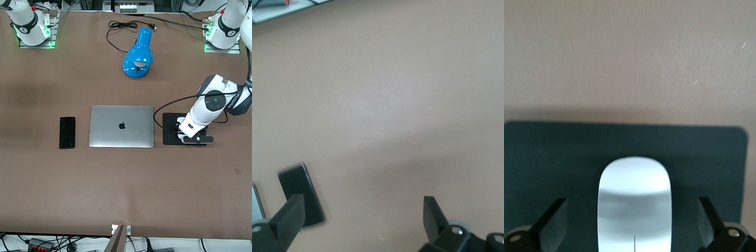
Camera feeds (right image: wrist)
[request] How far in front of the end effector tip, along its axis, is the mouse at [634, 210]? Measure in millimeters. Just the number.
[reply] 9
